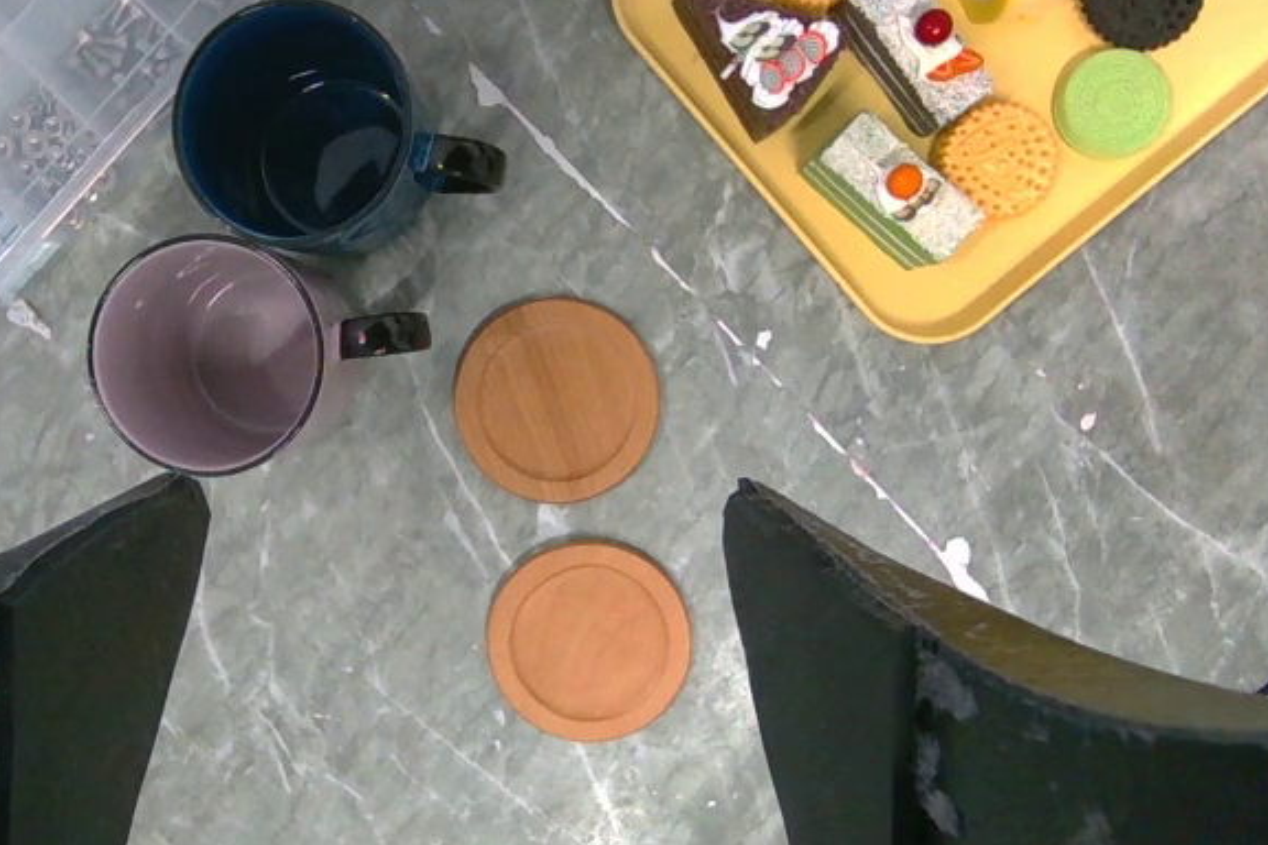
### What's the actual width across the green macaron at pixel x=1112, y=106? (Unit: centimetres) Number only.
4.7

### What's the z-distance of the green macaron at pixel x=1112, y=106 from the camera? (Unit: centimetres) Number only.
39.1

